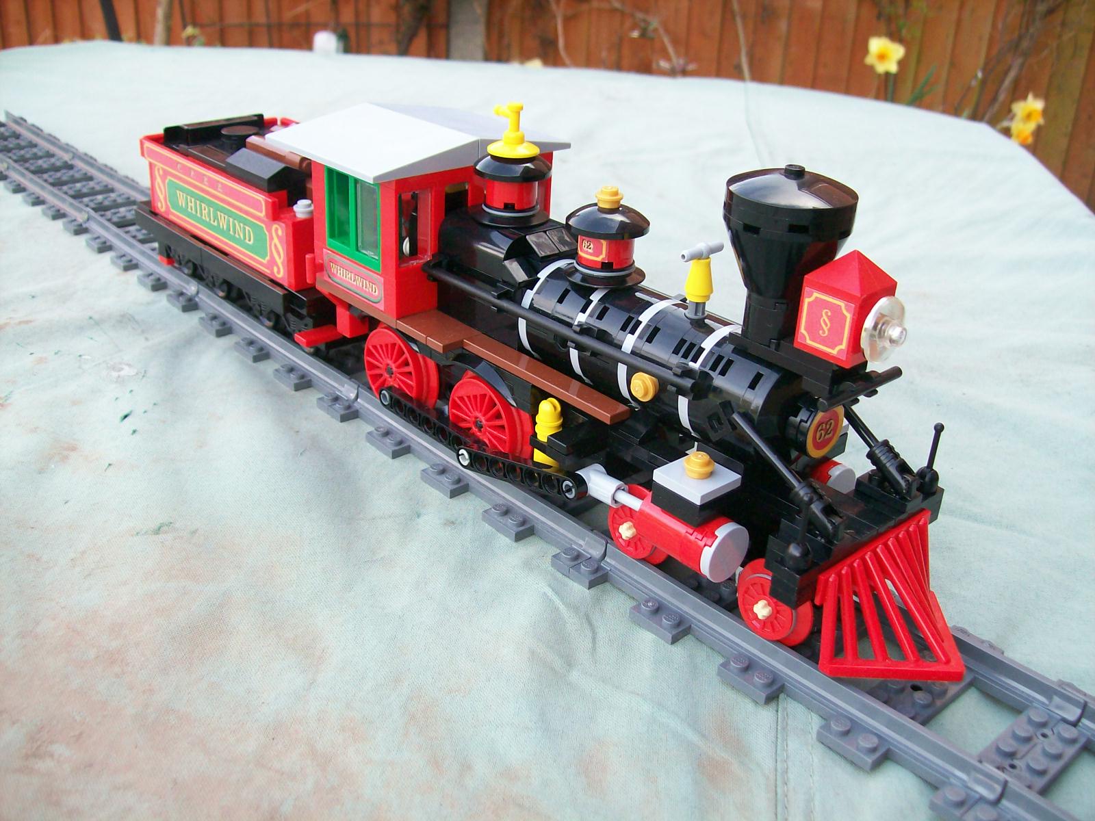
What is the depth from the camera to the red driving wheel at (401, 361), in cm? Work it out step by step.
Edges: (378, 326), (433, 408)
Physical size across the line of sight ~ 3.4 cm
Size in the image = sqrt((433 - 378)**2 + (408 - 326)**2) = 99 px
Focal length ~ 1140 px
Distance = focal length * physical size / size in the image = 1140 * 3.4 / 99 = 39.2 cm
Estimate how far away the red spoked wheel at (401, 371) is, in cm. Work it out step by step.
Edges: (378, 326), (434, 408)
Physical size across the line of sight ~ 3.4 cm
Size in the image = sqrt((434 - 378)**2 + (408 - 326)**2) = 99 px
Distance = focal length * physical size / size in the image = 1140 * 3.4 / 99 = 39.2 cm
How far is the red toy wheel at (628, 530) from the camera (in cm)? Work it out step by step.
Edges: (630, 484), (653, 564)
Physical size across the line of sight ~ 2.4 cm
Size in the image = sqrt((653 - 630)**2 + (564 - 484)**2) = 83 px
Distance = focal length * physical size / size in the image = 1140 * 2.4 / 83 = 33.0 cm
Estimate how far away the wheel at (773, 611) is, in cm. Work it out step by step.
Edges: (739, 574), (807, 637)
Physical size across the line of sight ~ 2.4 cm
Size in the image = sqrt((807 - 739)**2 + (637 - 574)**2) = 93 px
Distance = focal length * physical size / size in the image = 1140 * 2.4 / 93 = 29.4 cm
